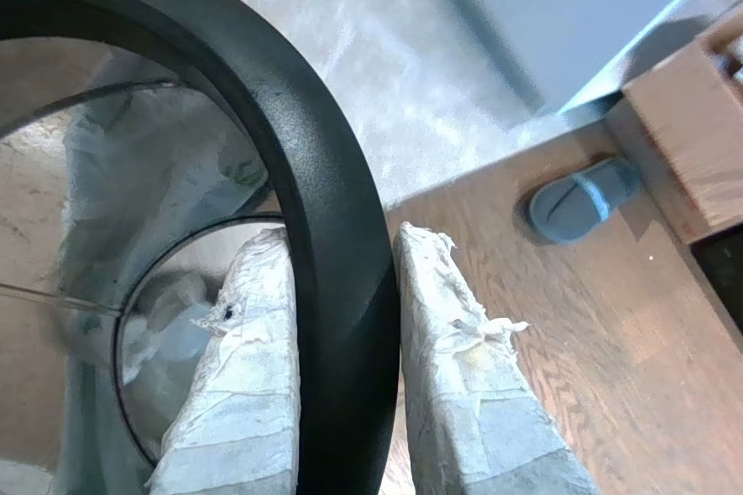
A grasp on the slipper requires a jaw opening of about 10 cm.
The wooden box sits 92 cm from the camera.
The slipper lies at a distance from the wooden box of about 24 cm.
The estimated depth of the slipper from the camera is 94 cm.
